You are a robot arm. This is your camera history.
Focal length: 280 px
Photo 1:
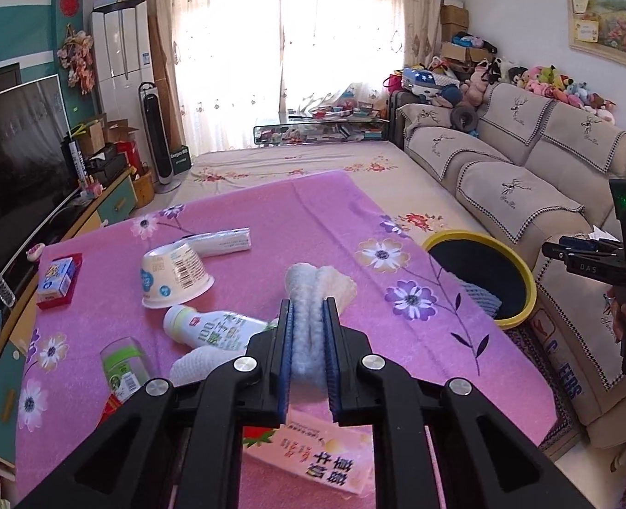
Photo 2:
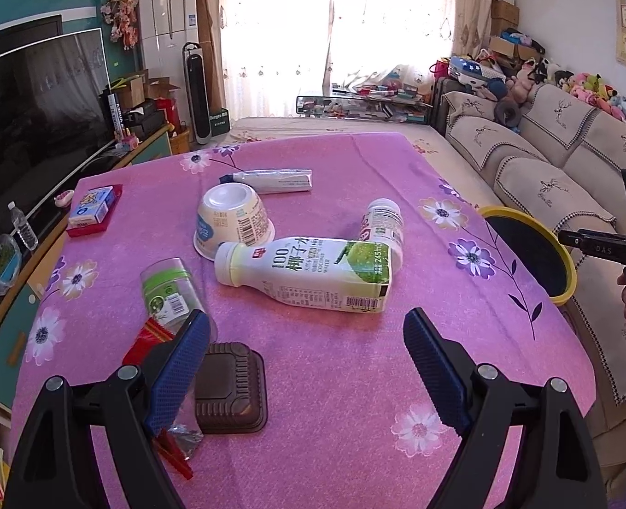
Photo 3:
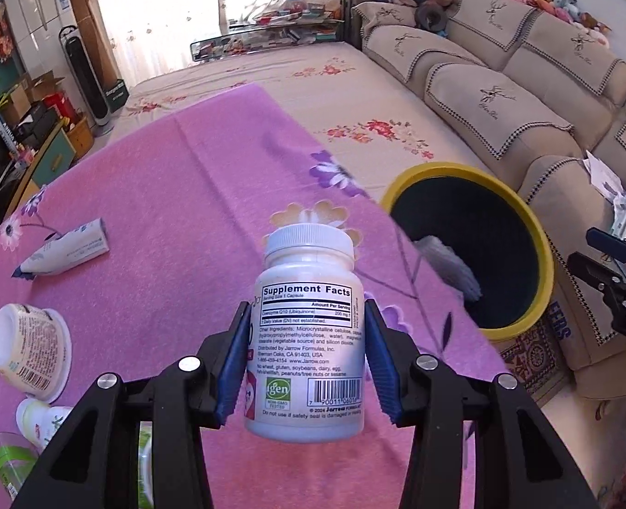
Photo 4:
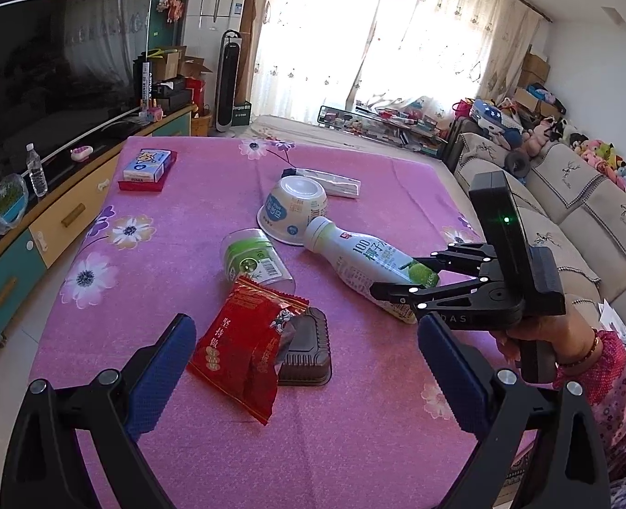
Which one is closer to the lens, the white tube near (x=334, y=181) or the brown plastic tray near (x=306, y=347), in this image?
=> The nearer one is the brown plastic tray.
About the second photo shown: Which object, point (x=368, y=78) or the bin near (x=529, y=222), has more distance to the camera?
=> I'd go with point (x=368, y=78).
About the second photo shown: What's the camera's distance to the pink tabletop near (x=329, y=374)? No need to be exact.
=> It's about 0.2 metres away.
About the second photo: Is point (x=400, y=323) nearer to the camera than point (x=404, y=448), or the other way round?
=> Point (x=404, y=448), by the look of it.
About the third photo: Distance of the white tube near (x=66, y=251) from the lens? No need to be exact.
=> I'd say 0.2 metres.
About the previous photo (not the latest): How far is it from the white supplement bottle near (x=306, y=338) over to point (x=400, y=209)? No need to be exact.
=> Straight line: 0.3 metres.
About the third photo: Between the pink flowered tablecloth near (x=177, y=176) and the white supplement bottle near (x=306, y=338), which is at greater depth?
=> The pink flowered tablecloth lies farther out.
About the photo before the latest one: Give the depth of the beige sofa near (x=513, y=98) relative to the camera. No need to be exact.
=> The camera is 0.8 metres from the beige sofa near (x=513, y=98).
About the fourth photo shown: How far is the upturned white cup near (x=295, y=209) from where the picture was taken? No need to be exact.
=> 0.3 metres from the camera.
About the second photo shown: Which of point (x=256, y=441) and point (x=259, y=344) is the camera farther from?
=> Point (x=259, y=344) lies farther out.
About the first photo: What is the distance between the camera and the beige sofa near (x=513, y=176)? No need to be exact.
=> Looks like 1.2 metres.
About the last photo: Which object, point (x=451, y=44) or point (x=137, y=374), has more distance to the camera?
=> That's point (x=451, y=44).
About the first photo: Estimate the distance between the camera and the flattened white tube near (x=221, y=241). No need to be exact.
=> The flattened white tube near (x=221, y=241) sits about 0.4 metres away.
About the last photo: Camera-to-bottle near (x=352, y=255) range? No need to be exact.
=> Estimated at 0.3 metres.
